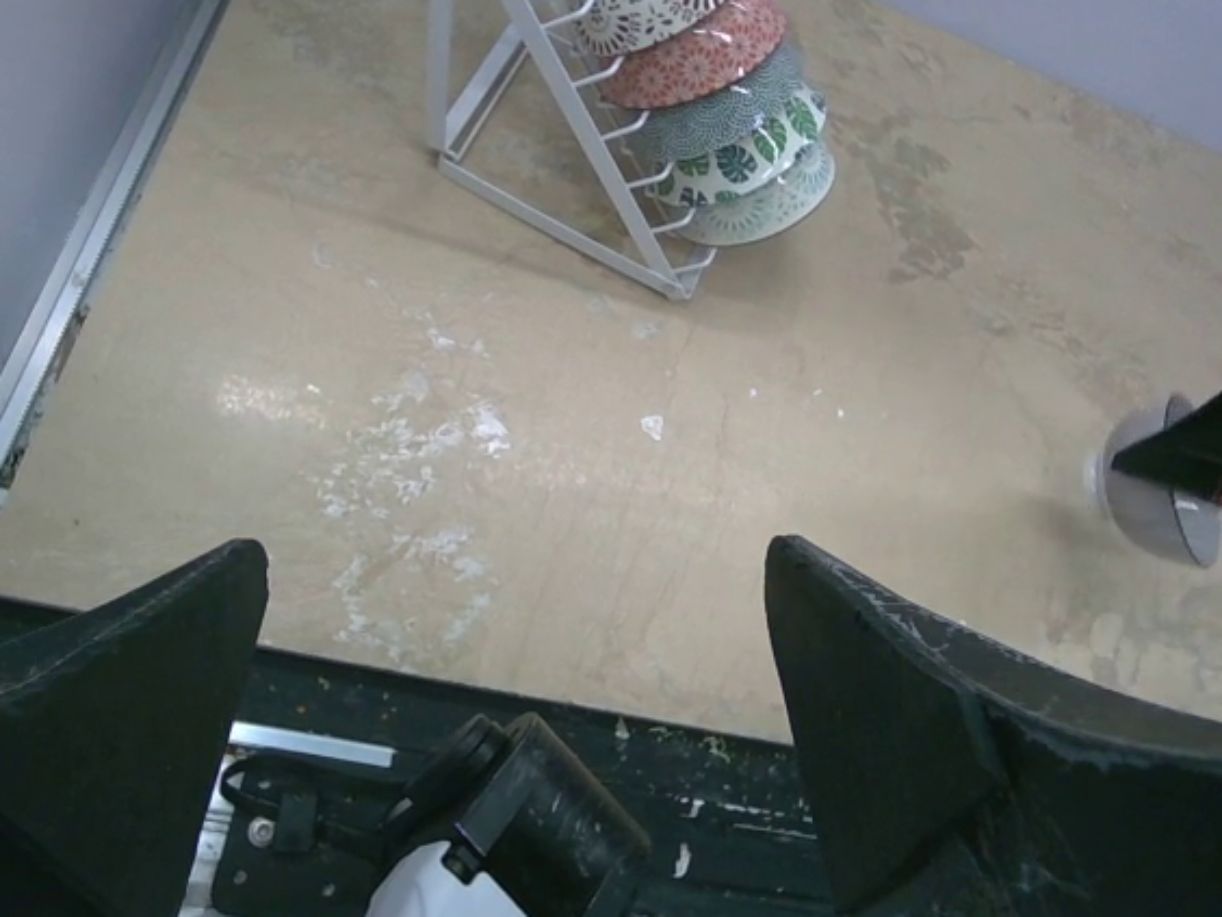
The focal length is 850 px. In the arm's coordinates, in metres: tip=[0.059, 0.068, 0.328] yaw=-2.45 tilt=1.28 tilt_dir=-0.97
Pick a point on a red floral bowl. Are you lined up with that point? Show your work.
Red floral bowl: pixel (726, 46)
Spot straight below the gripper: (342, 714)
Error right in the image ≈ 0.154 m
Error up in the image ≈ 0.335 m
Image right, in the arm's axes = (cos(yaw), sin(yaw)) = (cos(-2.45), sin(-2.45)) = (-0.770, -0.638)
Image up, in the arm's axes = (-sin(yaw), cos(yaw)) = (0.638, -0.770)
Move = error right × image right + error up × image up = 0.154 × (-0.770, -0.638) + 0.335 × (0.638, -0.770) = (0.095, -0.356) m
New position = tip + move = (0.059, 0.068) + (0.095, -0.356) = (0.154, -0.288) m
Length of the move = √(0.095² + (-0.356)²) = 0.368 m
Lined up (within 0.02 m)? 0.368 ≥ 0.02, so no
